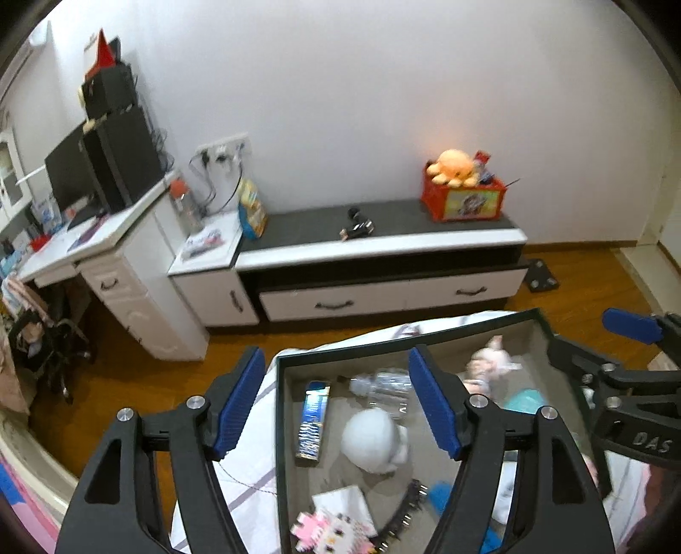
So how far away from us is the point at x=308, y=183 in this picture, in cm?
108.1 cm
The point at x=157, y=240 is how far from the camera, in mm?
841 mm
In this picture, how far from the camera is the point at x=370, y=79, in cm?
77.3 cm
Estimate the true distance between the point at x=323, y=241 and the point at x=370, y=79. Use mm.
668 mm
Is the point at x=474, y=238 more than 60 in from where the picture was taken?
Nope
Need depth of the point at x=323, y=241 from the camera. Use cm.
94.7 cm
